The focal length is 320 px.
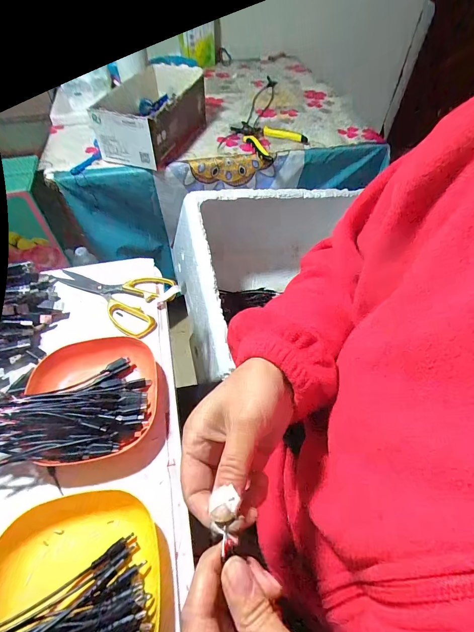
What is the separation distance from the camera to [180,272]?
26.55 inches

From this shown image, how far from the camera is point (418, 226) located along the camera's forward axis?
8.98 inches

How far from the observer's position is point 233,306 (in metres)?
0.687

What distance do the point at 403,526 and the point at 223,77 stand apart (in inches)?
40.18

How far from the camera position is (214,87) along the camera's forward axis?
0.808 m

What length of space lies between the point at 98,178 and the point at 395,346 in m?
0.604

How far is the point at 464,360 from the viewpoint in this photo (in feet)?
0.581

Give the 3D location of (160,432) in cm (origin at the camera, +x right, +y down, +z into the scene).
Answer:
(-8.3, 12.6, 34.3)

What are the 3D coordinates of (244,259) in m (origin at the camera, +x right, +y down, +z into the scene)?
(0.018, -0.139, 0.780)

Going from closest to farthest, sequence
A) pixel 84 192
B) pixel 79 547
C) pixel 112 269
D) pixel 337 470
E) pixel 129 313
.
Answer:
1. pixel 337 470
2. pixel 79 547
3. pixel 129 313
4. pixel 112 269
5. pixel 84 192

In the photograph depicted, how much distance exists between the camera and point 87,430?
12.57 inches

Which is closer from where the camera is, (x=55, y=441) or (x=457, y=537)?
(x=457, y=537)

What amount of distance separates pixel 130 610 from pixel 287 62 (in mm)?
1179

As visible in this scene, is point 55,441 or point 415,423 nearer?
point 415,423

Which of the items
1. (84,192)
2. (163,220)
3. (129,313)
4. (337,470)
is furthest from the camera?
(163,220)

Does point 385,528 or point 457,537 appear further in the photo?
point 385,528

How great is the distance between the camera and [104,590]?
0.259 m

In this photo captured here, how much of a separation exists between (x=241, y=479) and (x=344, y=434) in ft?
0.303

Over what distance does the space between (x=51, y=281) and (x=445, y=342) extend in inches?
19.05

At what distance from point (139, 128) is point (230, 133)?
22.6 cm

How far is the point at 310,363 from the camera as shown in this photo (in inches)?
9.95

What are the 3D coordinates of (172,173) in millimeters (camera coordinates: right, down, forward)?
(-127, -283, 632)

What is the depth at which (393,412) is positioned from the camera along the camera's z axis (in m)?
0.211
